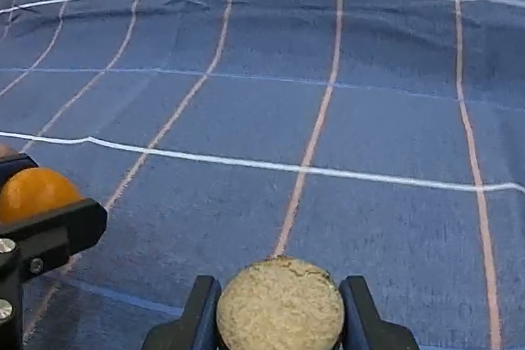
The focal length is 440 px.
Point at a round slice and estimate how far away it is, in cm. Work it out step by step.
Location: (279, 319)
Edges: (224, 344), (337, 287)
Size in the image = sqrt((337 - 224)^2 + (344 - 287)^2) = 127 px
True size: about 3.2 cm
Depth = focal length * true size / size in the image = 440 * 3.2 / 127 = 11.1 cm
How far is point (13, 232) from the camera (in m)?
0.12
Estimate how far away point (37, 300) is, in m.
0.16
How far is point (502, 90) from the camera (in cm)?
27.2
